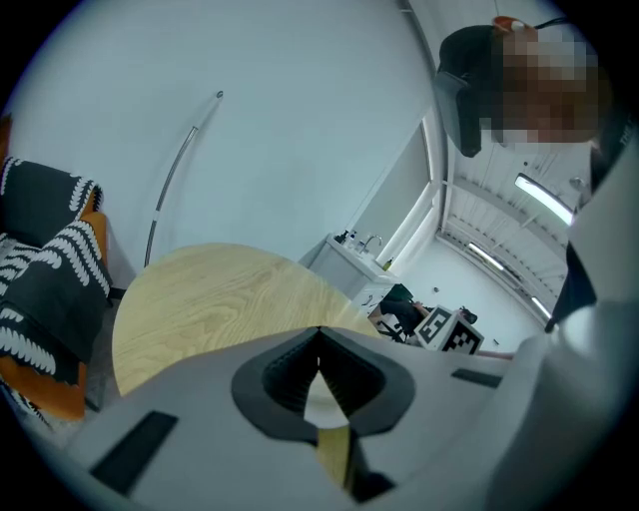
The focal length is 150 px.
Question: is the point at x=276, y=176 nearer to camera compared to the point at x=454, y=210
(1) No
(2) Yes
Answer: (2)

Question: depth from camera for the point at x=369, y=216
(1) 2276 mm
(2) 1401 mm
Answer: (2)

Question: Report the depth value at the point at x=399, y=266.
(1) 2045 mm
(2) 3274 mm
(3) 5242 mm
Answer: (2)

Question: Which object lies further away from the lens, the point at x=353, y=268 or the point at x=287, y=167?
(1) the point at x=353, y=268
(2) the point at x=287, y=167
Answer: (1)

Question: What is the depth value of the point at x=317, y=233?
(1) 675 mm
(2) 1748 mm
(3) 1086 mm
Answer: (3)

